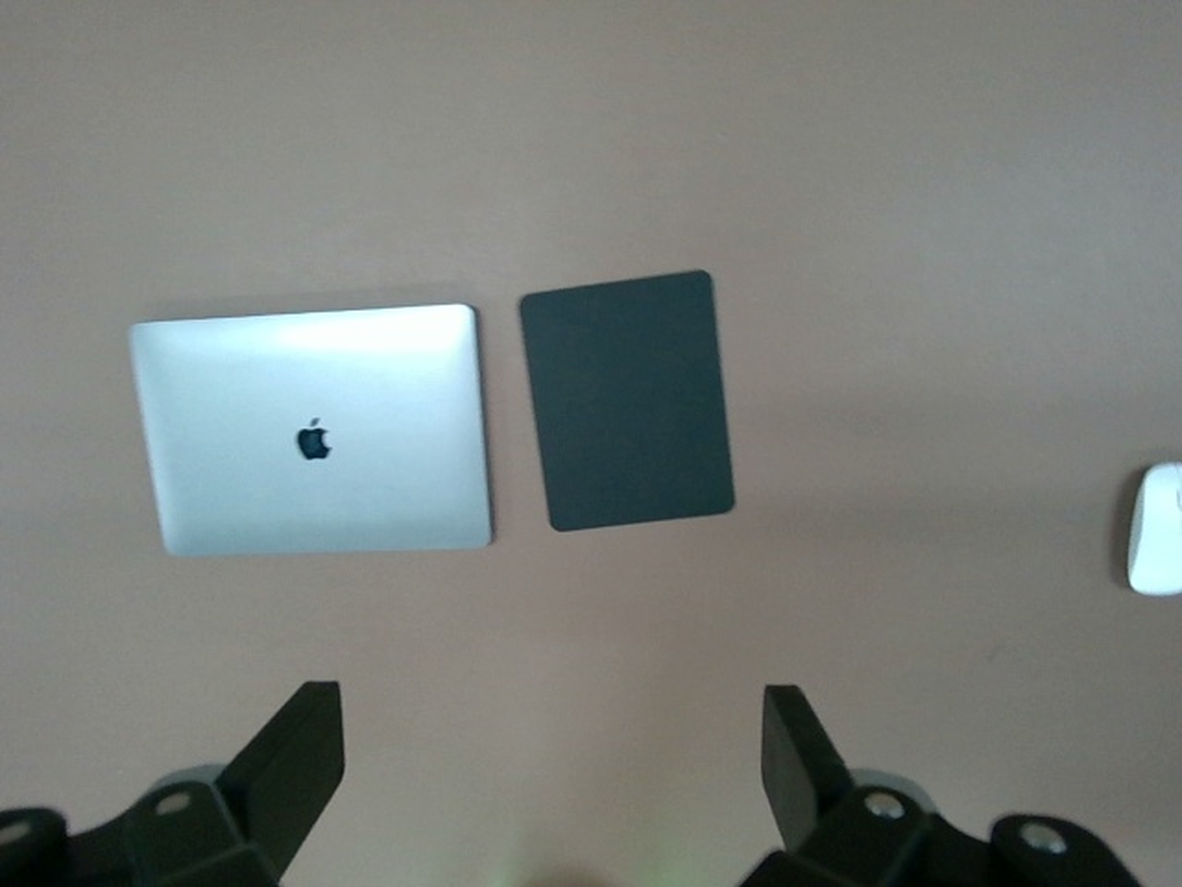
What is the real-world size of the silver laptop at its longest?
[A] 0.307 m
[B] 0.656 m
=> A
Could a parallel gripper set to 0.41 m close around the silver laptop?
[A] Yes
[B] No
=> A
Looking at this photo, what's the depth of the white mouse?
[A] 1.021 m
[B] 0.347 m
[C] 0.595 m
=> C
